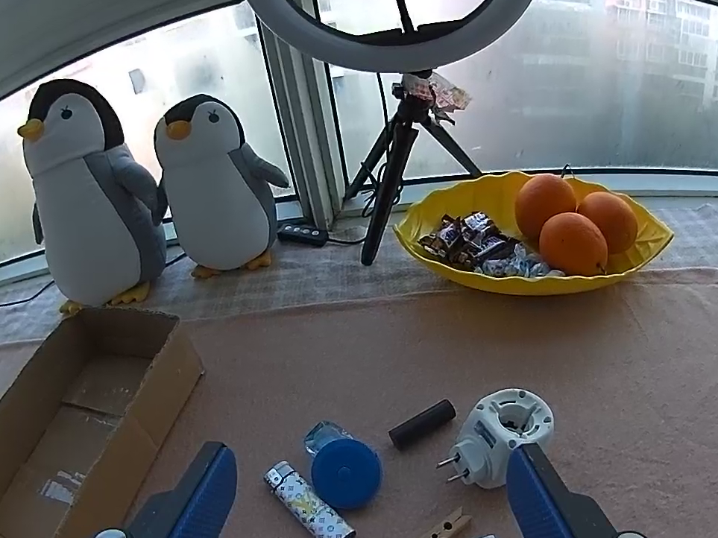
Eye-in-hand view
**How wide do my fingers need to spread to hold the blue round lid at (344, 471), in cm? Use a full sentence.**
The true width of the blue round lid at (344, 471) is 4.9 centimetres.

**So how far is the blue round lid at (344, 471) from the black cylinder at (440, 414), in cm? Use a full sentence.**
The distance separating the blue round lid at (344, 471) and the black cylinder at (440, 414) is roughly 8.6 centimetres.

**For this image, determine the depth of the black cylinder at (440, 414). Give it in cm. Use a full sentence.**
The distance between the lens and the black cylinder at (440, 414) is 34.4 centimetres.

